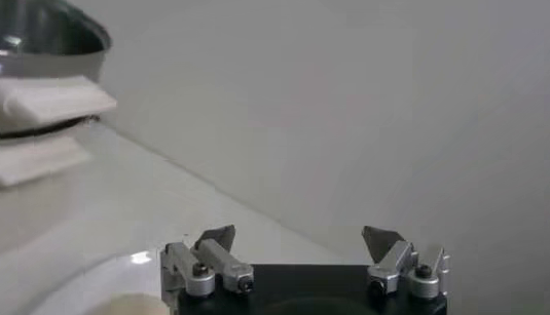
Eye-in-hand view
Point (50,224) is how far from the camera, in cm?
~39.8 cm
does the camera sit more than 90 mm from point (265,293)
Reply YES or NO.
YES
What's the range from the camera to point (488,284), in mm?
~565 mm
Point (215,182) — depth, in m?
~0.628 m
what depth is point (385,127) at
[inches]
~20.8 in
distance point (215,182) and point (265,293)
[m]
~0.497 m
